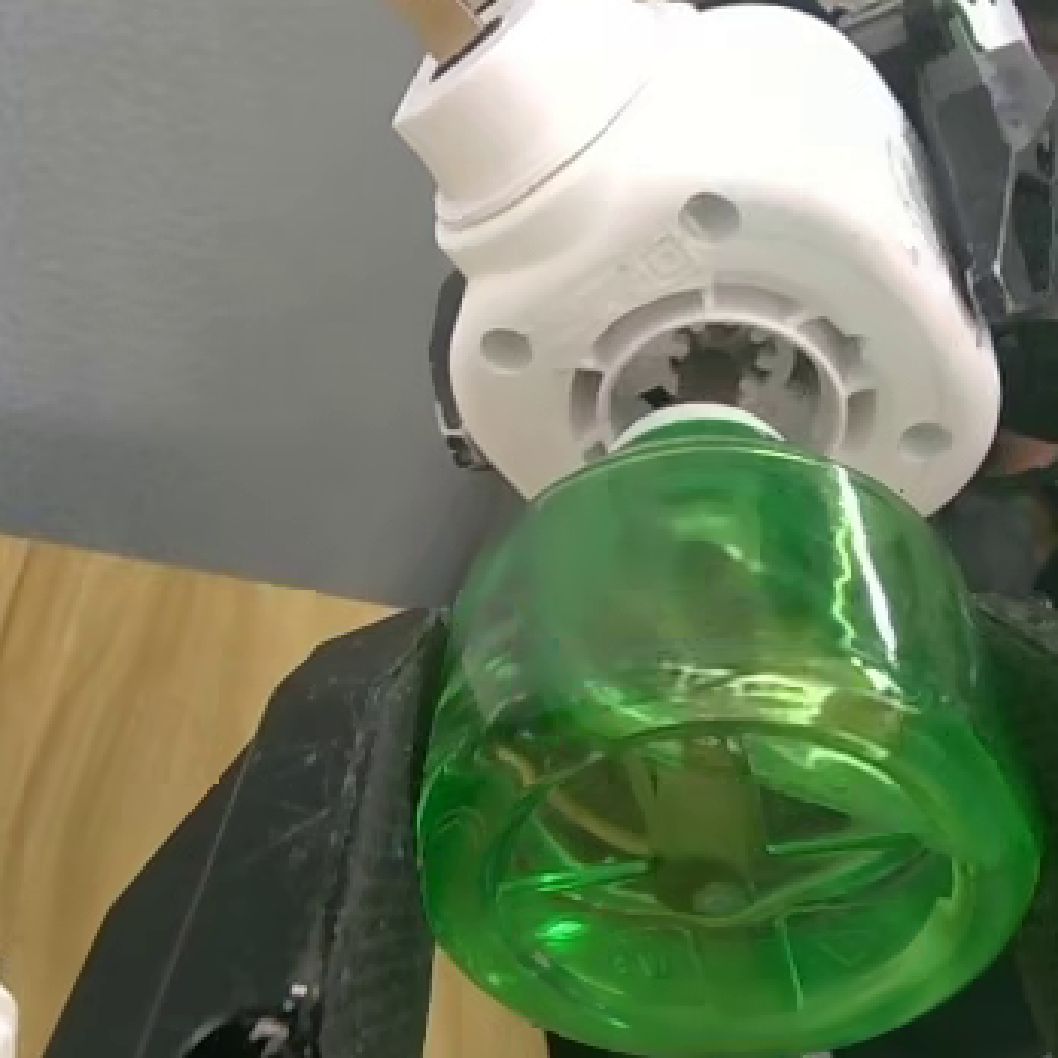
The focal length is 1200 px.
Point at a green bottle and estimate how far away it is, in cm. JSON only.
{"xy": [725, 816], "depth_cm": 7.9}
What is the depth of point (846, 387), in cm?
12.5
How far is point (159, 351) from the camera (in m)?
0.69
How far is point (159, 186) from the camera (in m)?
0.64
